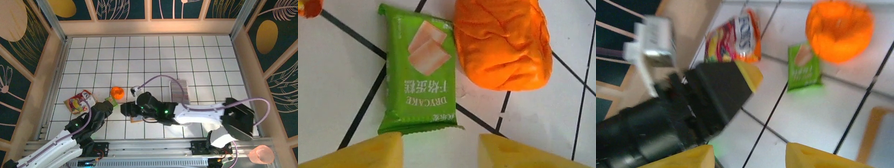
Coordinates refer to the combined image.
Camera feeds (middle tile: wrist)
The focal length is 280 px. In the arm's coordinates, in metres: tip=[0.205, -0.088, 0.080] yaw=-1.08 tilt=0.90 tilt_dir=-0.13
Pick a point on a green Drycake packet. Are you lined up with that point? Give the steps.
Green Drycake packet: pixel (419, 78)
Going straight down, the gripper lands at: (357, 133)
Offset right in the picture ~ 0.029 m
Offset up in the picture ~ 0.030 m
Picture right, in the arm's axes = (cos(yaw), sin(yaw)) = (cos(-1.08), sin(-1.08)) = (0.471, -0.882)
Picture up, in the arm's axes = (-sin(yaw), cos(yaw)) = (0.882, 0.471)
Move = offset right * picture right + offset up * picture up = 0.029 * (0.471, -0.882) + 0.030 * (0.882, 0.471) = (0.040, -0.011) m
Target = tip + move = (0.205, -0.088) + (0.040, -0.011) = (0.245, -0.099) m
Distance to move = sqrt(0.040**2 + (-0.011)**2) = 0.041 m
Lined up (within 0.02 m)? 0.041 >= 0.02, so no
